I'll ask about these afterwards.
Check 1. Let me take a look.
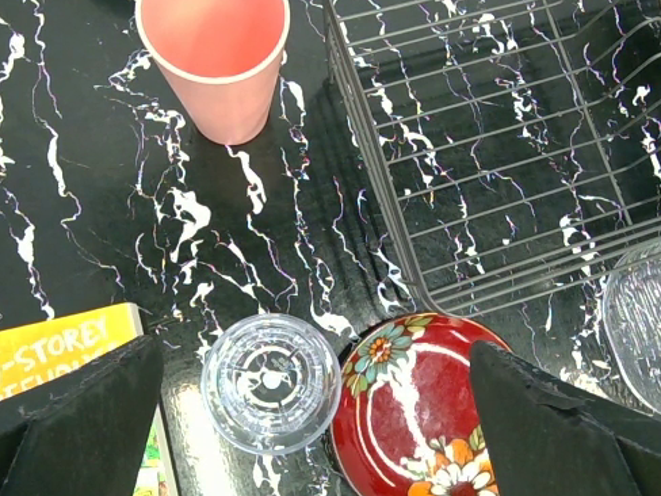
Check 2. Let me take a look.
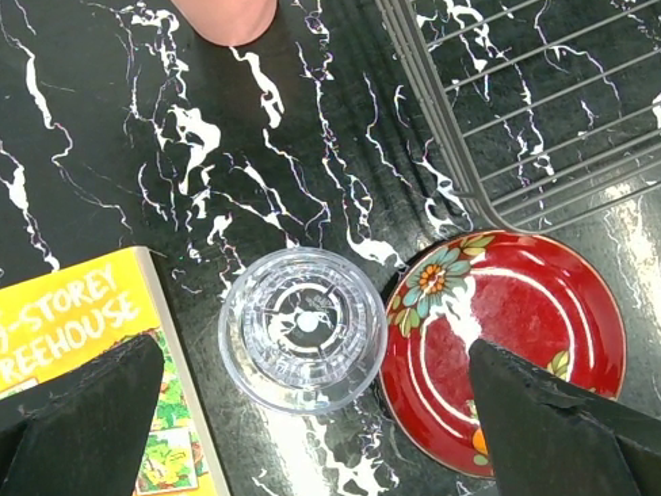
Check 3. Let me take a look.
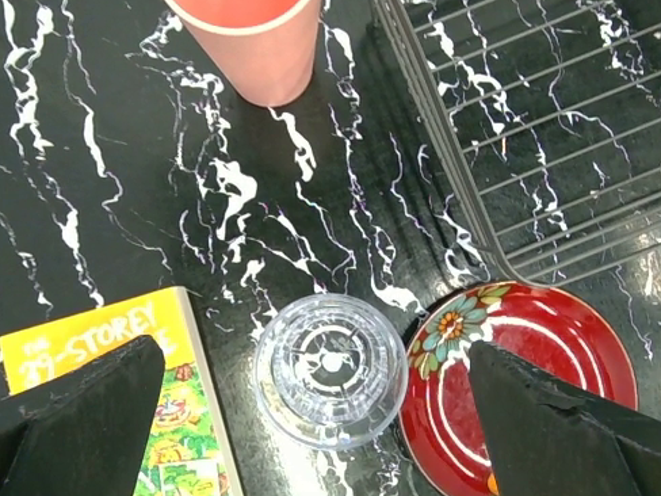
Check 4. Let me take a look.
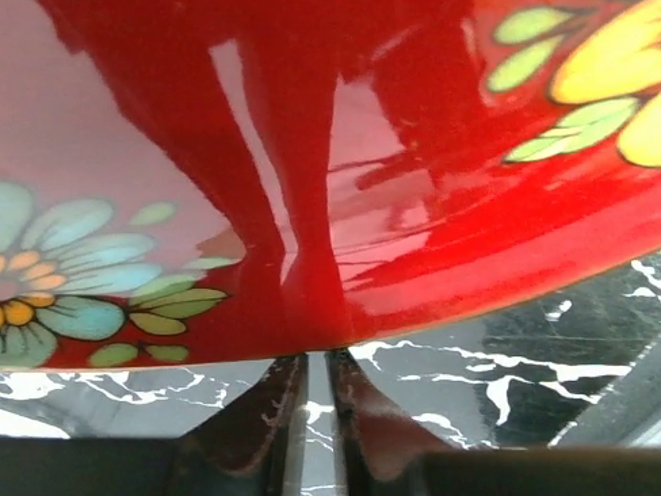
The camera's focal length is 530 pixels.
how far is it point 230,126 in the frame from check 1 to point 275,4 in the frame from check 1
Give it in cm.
About 9.2 cm
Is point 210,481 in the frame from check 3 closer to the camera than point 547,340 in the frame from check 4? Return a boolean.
False
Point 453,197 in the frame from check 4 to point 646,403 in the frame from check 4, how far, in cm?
About 11.0 cm
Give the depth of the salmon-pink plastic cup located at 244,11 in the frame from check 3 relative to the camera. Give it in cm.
About 36.0 cm
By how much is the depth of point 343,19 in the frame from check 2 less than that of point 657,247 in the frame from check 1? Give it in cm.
9.3 cm
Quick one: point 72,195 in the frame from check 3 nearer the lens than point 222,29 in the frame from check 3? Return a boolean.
False
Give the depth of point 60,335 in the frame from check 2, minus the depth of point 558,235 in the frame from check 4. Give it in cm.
21.5 cm
